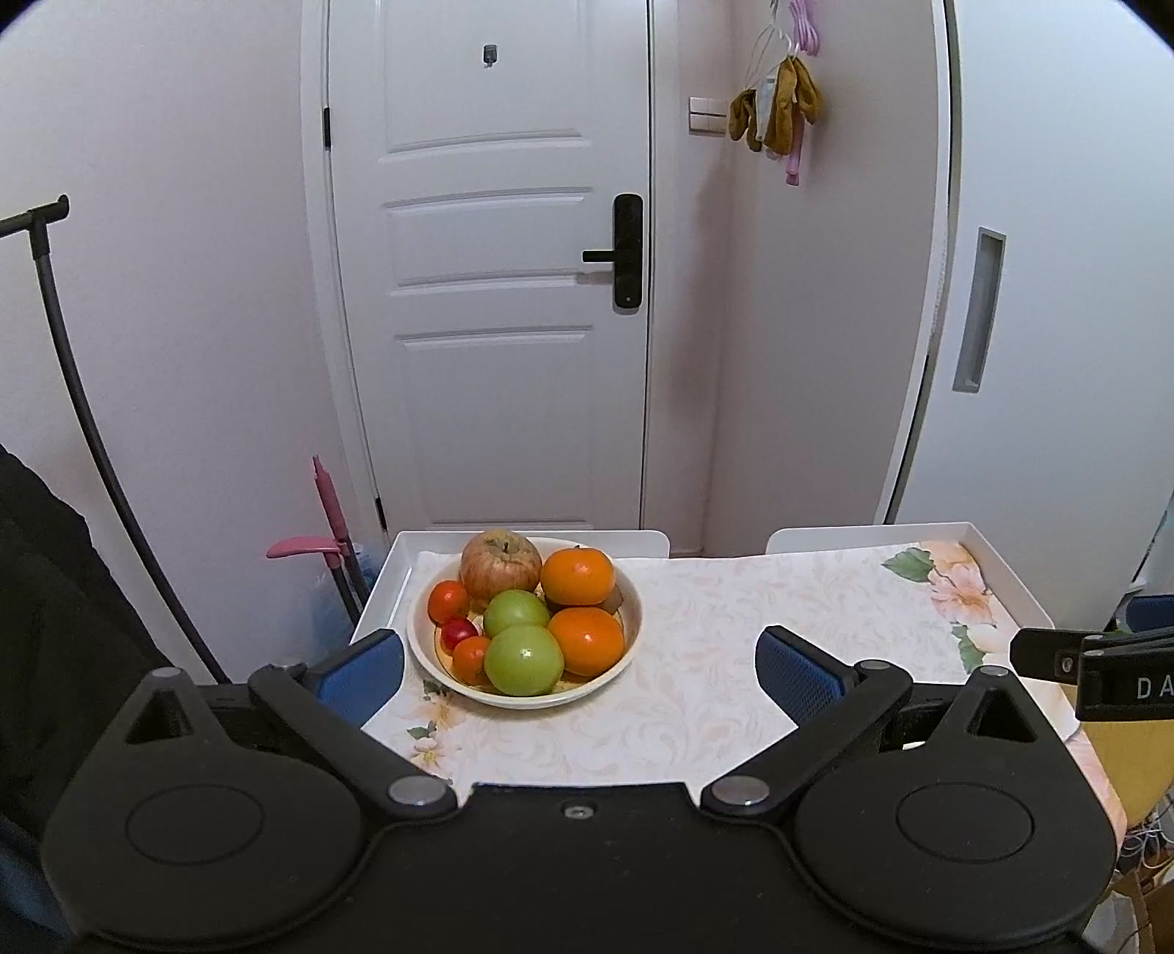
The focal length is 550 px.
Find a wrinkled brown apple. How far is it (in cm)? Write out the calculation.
Pixel: (499, 561)
Endpoints: (461, 580), (536, 550)
Span in pixels = sqrt((536 - 461)^2 + (580 - 550)^2) = 81 px
True span: about 7.1 cm
Depth = focal length * true span / span in pixels = 550 * 7.1 / 81 = 48.2 cm
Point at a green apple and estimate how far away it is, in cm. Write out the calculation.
Pixel: (523, 657)
Endpoints: (484, 660), (563, 660)
Span in pixels = 563 - 484 = 79 px
True span: about 5.6 cm
Depth = focal length * true span / span in pixels = 550 * 5.6 / 79 = 39.0 cm
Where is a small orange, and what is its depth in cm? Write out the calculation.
Pixel: (588, 637)
Endpoints: (575, 607), (604, 671)
Span in pixels = sqrt((604 - 575)^2 + (671 - 607)^2) = 70 px
True span: about 5.3 cm
Depth = focal length * true span / span in pixels = 550 * 5.3 / 70 = 41.6 cm
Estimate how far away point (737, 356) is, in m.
1.19
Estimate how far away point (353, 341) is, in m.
1.27
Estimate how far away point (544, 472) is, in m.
1.49
